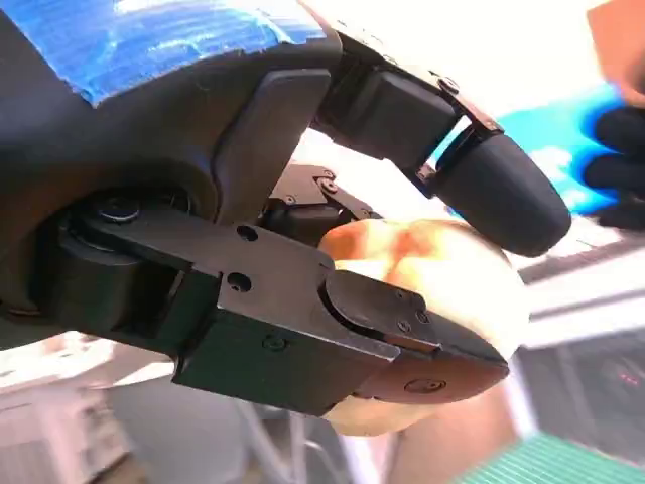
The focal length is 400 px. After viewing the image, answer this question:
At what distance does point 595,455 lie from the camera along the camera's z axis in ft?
1.379
